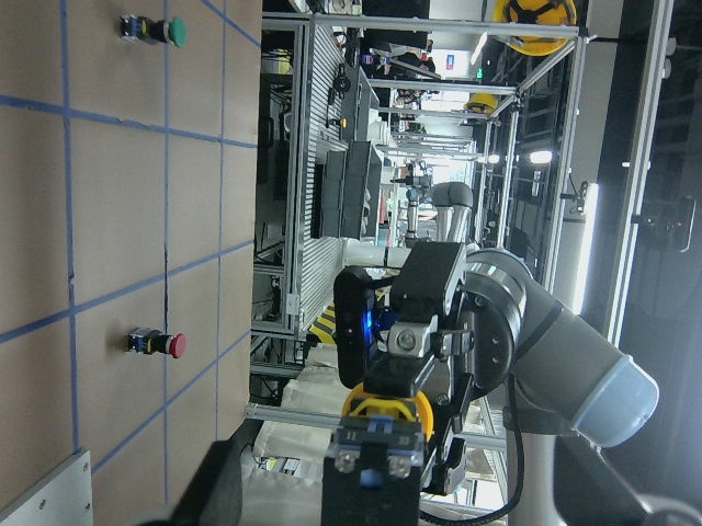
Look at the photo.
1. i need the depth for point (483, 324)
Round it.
Approximately 32 cm
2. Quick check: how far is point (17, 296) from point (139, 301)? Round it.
Approximately 25 cm
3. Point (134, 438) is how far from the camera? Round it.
Approximately 82 cm
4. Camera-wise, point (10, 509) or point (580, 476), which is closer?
Point (580, 476)
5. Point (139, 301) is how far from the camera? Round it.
Approximately 79 cm
